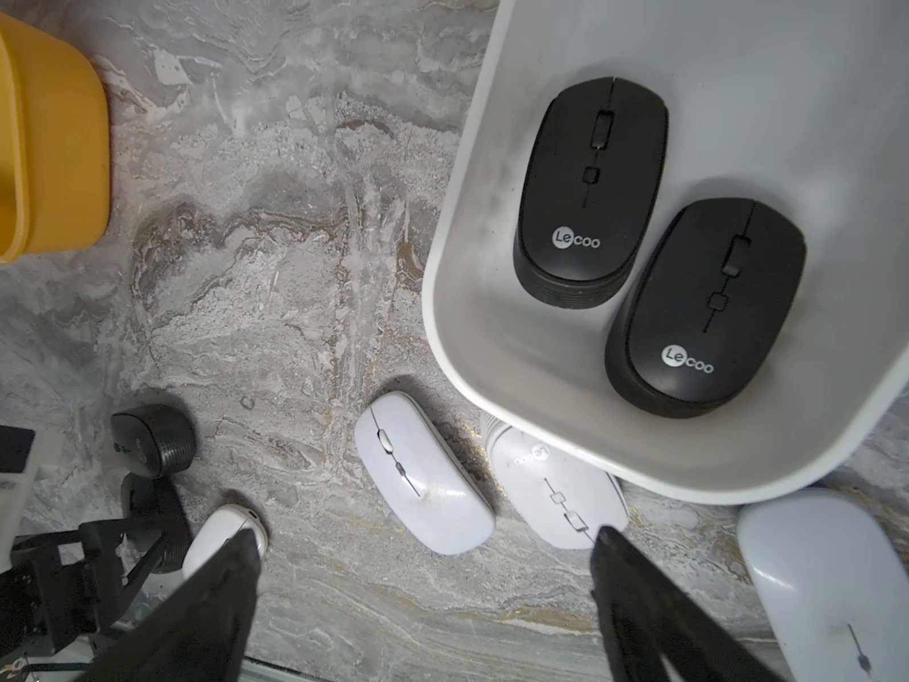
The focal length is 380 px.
### Gripper's trailing side when heading for the black mouse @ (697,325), camera view: right or left?
A. right
B. left
B

### If the gripper pushed the black mouse sideways away from itself, which way would the black mouse slide, left or right, from the camera's view?
A. left
B. right
B

### To centre the white storage box @ (830,100) in the shot, which way should the camera pan, right or left?
A. left
B. right
B

